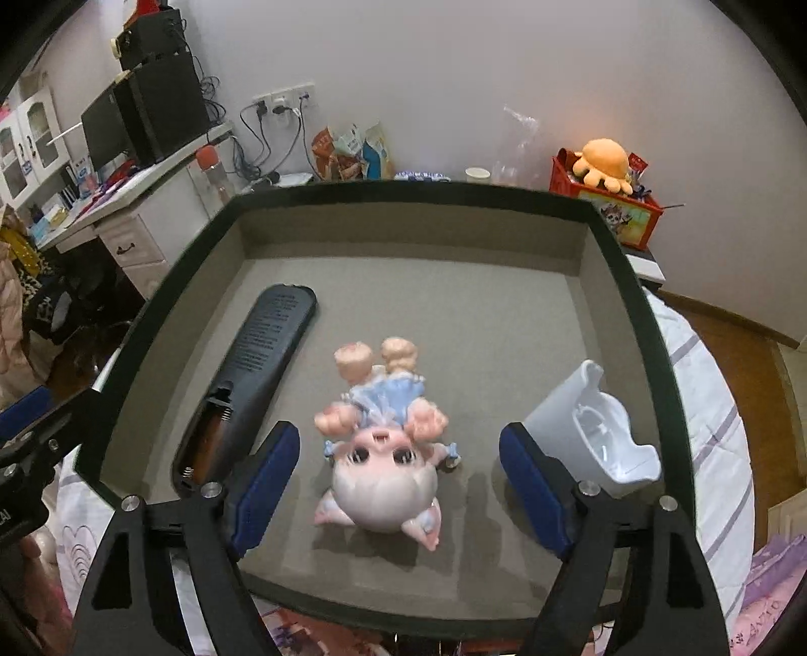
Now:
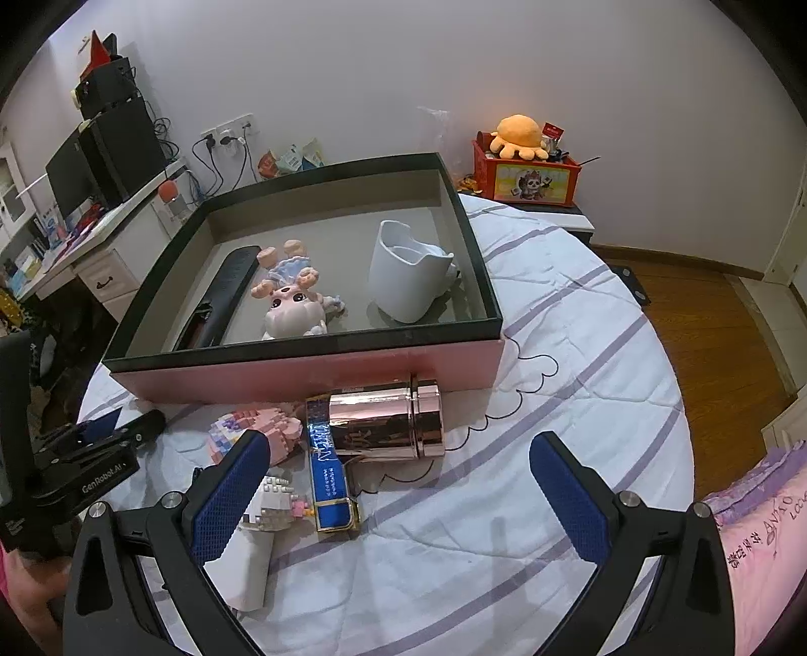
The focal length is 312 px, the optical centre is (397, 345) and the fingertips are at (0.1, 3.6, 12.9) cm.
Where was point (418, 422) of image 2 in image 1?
out of view
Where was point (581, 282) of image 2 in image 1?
[718, 436]
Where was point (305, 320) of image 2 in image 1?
[413, 505]
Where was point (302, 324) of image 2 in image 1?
[407, 511]
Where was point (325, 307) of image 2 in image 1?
[437, 466]
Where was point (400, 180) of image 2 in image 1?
[522, 224]
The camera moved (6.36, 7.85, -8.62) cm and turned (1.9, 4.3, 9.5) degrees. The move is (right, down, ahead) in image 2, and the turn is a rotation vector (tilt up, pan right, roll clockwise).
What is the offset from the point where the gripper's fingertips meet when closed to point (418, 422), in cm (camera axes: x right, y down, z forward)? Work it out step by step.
Same point in image 1: out of view, so can't triangulate
Depth by eye ~ 13.5 cm
Right of the camera = (x - centre x) * depth / focal length = (418 - 397) * 13.5 / 312 = 0.9 cm
Down from the camera = (y - centre y) * depth / focal length = (422 - 345) * 13.5 / 312 = 3.3 cm
From the fingertips = (right, down, depth) - fingertips = (0.9, 3.3, 13.5) - (0.1, 3.6, 12.9) = (0.8, -0.3, 0.6) cm
Between the fingers? maybe
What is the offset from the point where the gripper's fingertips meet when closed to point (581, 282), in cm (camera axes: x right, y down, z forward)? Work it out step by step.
Same point in image 1: (718, 436)
Lens distortion: too large to triangulate
Depth by eye ~ 22.1 cm
Right of the camera ~ 15.2 cm
Down from the camera ~ -5.2 cm
From the fingertips = (right, down, depth) - fingertips = (15.2, -5.2, 22.1) - (0.1, 3.6, 12.9) = (15.1, -8.8, 9.2) cm
Between the fingers? no
